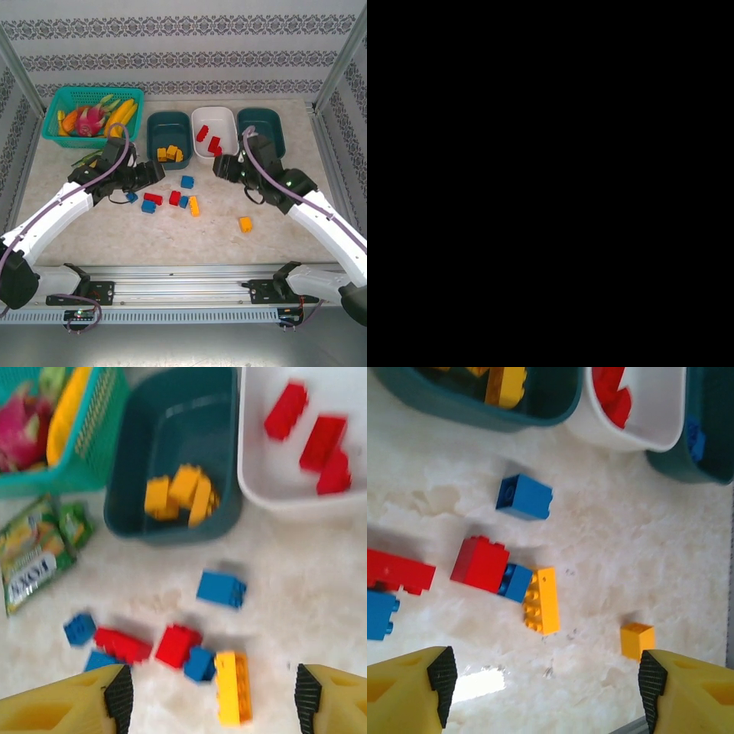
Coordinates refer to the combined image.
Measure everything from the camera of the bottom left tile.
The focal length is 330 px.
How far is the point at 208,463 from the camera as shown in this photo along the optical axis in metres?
0.438

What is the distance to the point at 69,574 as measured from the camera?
495mm

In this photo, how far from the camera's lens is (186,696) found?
350 millimetres

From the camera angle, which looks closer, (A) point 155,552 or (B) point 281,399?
(B) point 281,399

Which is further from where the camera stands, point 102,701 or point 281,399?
point 281,399

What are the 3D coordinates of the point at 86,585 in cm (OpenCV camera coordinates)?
(-13.5, 4.9, 47.2)

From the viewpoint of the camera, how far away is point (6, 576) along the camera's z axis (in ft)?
1.710

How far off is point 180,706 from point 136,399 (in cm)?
39.5

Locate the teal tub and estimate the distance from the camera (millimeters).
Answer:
[164,435], 495 millimeters

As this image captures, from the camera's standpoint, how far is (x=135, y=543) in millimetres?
455

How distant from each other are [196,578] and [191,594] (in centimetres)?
2.0

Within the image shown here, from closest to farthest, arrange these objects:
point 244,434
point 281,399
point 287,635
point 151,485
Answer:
point 287,635 → point 244,434 → point 281,399 → point 151,485

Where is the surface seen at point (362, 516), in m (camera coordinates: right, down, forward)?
(0.183, -0.035, 0.323)

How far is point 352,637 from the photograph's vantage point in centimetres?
29.2

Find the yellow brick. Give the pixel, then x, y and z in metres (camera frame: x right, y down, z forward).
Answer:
[233, 687], at (0.046, 0.126, 0.298)

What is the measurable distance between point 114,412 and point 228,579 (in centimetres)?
33.5

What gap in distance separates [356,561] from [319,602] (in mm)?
55

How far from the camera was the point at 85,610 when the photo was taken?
458 millimetres

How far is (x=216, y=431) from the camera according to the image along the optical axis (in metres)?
0.451
